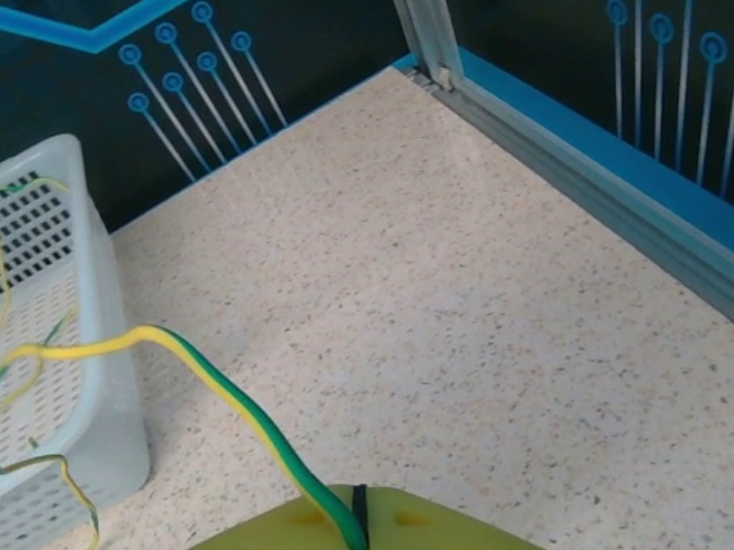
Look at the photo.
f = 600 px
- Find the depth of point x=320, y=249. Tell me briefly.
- Estimated at 46.2 centimeters.
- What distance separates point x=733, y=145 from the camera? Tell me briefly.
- 34.2 centimeters or so.
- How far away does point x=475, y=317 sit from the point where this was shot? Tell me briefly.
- 37.1 centimeters.
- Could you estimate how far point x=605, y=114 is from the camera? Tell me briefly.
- It's roughly 44.1 centimeters from the lens.
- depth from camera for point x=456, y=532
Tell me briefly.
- It's roughly 7.3 centimeters from the lens.
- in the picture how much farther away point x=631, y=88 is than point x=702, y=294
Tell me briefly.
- Point x=631, y=88 is farther by 6.9 centimeters.
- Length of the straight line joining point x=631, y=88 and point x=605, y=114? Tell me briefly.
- Just about 4.3 centimeters.
